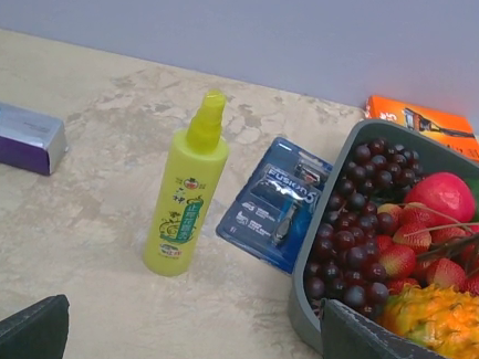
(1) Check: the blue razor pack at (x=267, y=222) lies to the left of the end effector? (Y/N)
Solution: N
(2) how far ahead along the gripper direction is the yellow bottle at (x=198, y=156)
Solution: Approximately 16.8cm
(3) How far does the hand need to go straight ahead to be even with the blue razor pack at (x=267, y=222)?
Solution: Approximately 26.9cm
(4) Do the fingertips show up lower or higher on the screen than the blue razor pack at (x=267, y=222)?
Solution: Lower
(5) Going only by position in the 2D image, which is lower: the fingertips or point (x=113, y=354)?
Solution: Point (x=113, y=354)
